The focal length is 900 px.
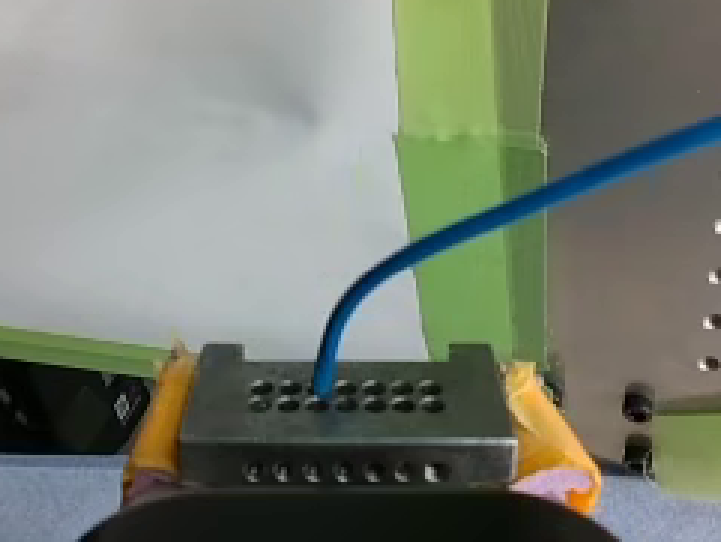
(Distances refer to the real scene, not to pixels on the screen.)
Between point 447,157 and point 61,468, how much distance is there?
226 millimetres

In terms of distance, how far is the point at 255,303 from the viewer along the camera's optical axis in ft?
1.146

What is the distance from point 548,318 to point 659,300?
0.121ft

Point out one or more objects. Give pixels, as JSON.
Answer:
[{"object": "blue cable", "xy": [620, 160]}]

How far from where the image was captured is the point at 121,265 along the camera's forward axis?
1.185 feet

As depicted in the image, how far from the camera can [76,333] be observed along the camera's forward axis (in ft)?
1.348

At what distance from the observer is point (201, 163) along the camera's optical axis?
303 millimetres

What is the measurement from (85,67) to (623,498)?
0.850ft

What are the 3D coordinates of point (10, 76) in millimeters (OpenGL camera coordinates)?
(-123, 68, -313)

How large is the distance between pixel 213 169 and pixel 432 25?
0.100 metres

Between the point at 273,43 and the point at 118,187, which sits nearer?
the point at 273,43

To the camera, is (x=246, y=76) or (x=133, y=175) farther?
(x=133, y=175)

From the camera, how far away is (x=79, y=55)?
0.292 metres

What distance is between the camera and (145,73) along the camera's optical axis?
28.5 centimetres

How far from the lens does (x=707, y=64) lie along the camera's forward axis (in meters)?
0.224

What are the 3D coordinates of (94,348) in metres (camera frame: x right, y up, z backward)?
(-0.124, -0.036, -0.415)

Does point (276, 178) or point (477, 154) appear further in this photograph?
point (276, 178)

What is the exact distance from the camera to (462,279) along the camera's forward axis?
0.998 ft
